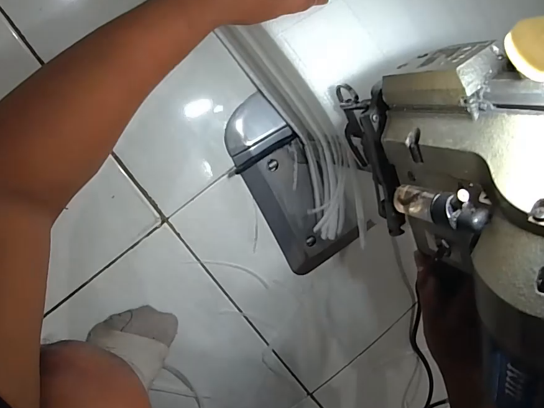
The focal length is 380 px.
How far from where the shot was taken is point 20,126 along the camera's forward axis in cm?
18.1

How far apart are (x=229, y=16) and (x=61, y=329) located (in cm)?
44.3

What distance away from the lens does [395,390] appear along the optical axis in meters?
0.699

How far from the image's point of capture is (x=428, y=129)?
239 millimetres

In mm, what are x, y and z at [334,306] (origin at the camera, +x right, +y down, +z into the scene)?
(103, 159, 586)

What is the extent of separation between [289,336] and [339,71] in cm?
39.0

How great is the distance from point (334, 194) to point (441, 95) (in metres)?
0.244

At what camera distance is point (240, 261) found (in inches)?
20.23

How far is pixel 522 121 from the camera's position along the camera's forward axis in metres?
0.171

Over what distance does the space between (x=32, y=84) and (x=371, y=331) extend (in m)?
0.626

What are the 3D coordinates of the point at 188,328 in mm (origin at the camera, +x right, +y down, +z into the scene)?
(-113, 175, 507)

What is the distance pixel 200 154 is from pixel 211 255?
13.4cm

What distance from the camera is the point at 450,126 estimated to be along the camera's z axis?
0.728 feet

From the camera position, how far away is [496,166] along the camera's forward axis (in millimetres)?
181

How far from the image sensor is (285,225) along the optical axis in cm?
52.7

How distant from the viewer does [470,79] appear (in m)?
0.199

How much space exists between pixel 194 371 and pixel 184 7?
0.481 metres

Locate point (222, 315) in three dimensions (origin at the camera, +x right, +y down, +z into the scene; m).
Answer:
(-0.066, 0.157, 0.521)
